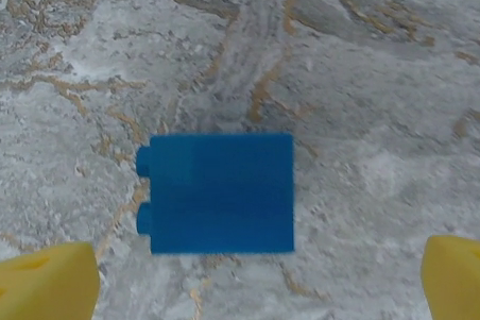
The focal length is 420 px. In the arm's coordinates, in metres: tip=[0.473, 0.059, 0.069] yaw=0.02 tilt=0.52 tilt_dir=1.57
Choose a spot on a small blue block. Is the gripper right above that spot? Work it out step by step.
Small blue block: at (222, 188)
Where the gripper would land: (258, 241)
Offset right in the picture ≈ -0.010 m
Offset up in the picture ≈ 0.014 m
Picture right, in the arm's axes = (cos(yaw), sin(yaw)) = (cos(0.02), sin(0.02)) = (1.000, 0.020)
Picture up, in the arm's axes = (-sin(yaw), cos(yaw)) = (-0.020, 1.000)
Move = offset right * picture right + offset up * picture up = -0.010 * (1.000, 0.020) + 0.014 * (-0.020, 1.000) = (-0.010, 0.014) m
Target = tip + move = (0.473, 0.059) + (-0.010, 0.014) = (0.463, 0.073) m
Length of the move = sqrt((-0.010)^2 + 0.014^2) = 0.017 m
Lined up (within 0.02 m)? 0.017 < 0.02, so yes
